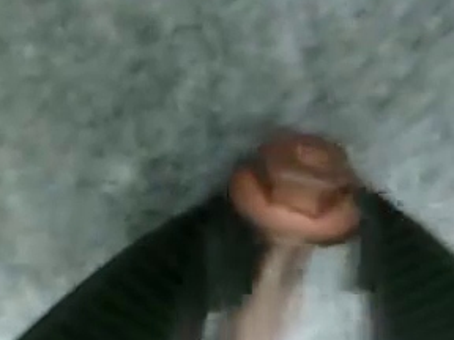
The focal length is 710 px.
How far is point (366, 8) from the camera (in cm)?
10.9
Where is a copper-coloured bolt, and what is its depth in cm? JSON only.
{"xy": [293, 191], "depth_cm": 10.1}
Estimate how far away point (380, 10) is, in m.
0.11
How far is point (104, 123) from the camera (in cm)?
10.6
